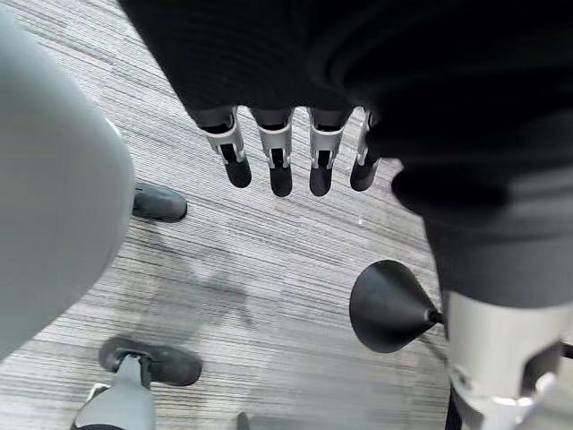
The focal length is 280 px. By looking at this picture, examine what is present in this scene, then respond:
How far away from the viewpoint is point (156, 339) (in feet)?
1.71

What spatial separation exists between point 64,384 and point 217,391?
0.840 ft

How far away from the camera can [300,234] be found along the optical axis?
0.64 m

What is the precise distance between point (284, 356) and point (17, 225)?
0.60 meters

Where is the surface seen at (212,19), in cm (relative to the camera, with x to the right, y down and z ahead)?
(-1.6, -4.2, 5.6)

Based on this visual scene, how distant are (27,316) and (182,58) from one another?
12.0cm

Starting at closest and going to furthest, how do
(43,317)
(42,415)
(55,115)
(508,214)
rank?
(508,214), (55,115), (43,317), (42,415)

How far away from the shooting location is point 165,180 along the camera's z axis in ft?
1.74

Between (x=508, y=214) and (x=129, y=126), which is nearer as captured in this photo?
(x=508, y=214)

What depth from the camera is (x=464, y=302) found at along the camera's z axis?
0.07m

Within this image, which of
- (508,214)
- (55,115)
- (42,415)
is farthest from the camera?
(42,415)

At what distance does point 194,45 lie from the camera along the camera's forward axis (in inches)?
2.44

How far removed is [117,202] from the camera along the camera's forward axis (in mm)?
152

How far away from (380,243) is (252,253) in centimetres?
34.6

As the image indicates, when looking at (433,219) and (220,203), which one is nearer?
(433,219)

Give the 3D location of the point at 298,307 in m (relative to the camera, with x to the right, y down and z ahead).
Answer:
(0.013, 0.174, 0.634)

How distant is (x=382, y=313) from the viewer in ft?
2.27

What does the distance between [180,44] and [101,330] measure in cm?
56.5

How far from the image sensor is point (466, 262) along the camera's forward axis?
0.07 meters

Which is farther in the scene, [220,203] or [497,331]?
[220,203]

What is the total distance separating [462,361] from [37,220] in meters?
0.15

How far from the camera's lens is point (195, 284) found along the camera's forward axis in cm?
54.9

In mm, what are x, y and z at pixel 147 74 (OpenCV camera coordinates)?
(-270, -291, 523)
